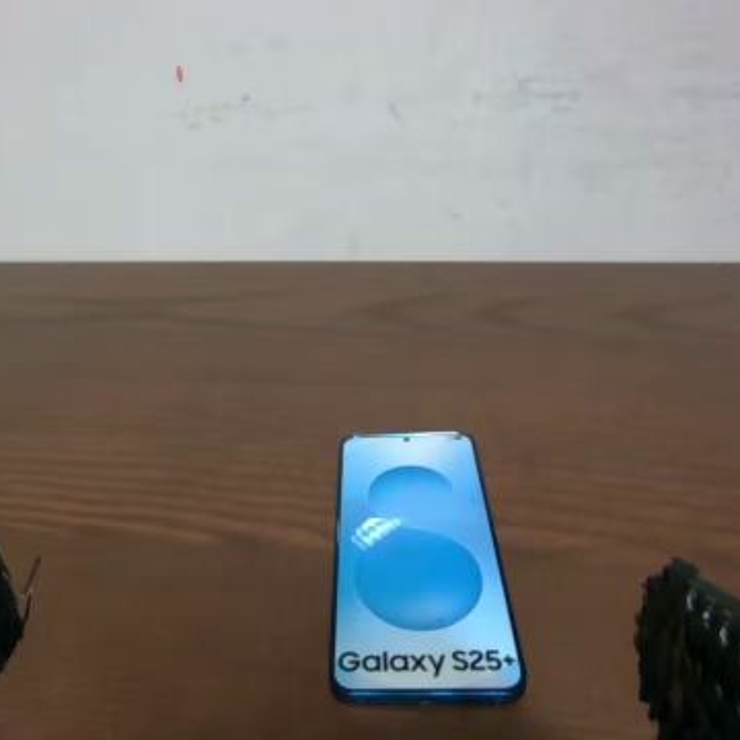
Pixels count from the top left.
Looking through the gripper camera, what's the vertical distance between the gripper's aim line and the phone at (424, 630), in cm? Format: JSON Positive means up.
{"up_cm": -14.0}

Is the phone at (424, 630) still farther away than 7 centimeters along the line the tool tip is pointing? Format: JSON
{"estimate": true}

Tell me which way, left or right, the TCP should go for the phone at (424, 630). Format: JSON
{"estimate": "right"}

